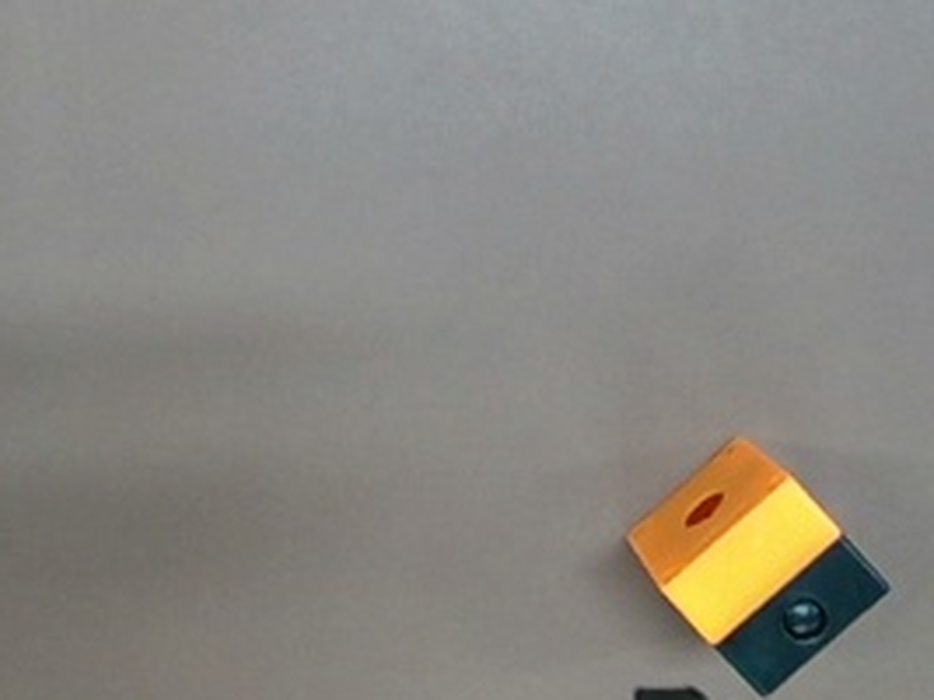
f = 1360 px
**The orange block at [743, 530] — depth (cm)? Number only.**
55.6

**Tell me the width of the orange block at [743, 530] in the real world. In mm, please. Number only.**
72

